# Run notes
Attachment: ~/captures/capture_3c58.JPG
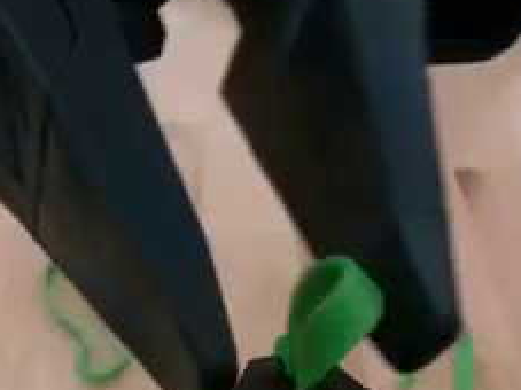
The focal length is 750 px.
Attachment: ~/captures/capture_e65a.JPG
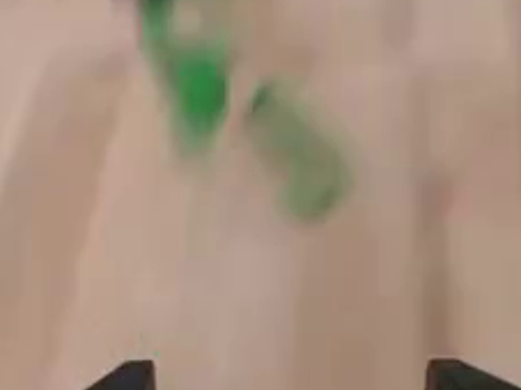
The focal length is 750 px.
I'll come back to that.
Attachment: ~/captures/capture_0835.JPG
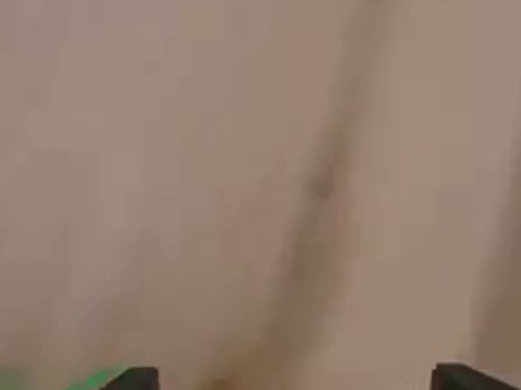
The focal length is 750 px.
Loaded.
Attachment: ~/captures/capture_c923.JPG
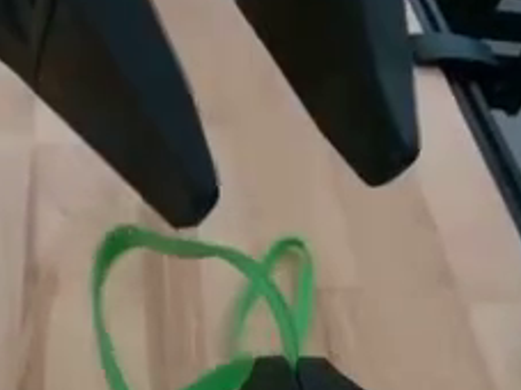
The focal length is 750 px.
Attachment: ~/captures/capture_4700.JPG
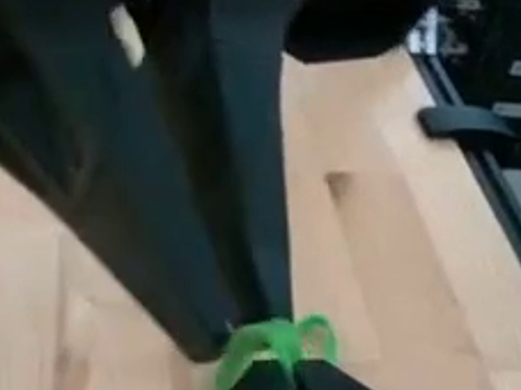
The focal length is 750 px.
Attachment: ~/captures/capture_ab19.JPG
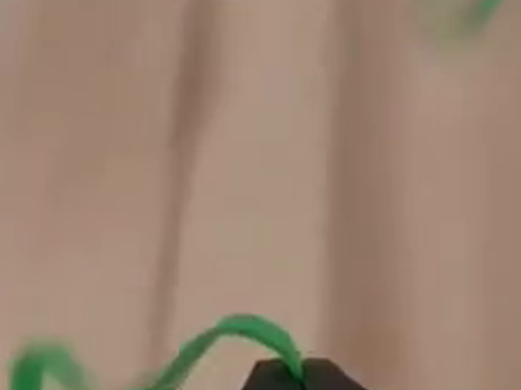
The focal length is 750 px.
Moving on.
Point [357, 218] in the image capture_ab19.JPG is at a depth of 22 cm.
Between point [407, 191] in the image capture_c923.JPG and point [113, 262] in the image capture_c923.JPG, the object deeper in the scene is point [407, 191] in the image capture_c923.JPG.
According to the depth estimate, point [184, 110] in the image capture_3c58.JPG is 46 cm from the camera.
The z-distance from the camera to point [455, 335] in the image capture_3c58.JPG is 9 cm.
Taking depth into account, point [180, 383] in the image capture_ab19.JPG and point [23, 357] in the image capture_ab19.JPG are 4 cm apart.
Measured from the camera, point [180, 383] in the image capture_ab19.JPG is 19 cm away.
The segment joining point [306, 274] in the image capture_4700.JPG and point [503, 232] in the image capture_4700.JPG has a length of 12 cm.
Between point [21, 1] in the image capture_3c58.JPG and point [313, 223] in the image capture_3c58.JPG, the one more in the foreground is point [21, 1] in the image capture_3c58.JPG.
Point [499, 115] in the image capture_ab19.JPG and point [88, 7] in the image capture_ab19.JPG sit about 13 cm from each other.
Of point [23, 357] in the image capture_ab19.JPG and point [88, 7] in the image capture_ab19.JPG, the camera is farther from point [88, 7] in the image capture_ab19.JPG.
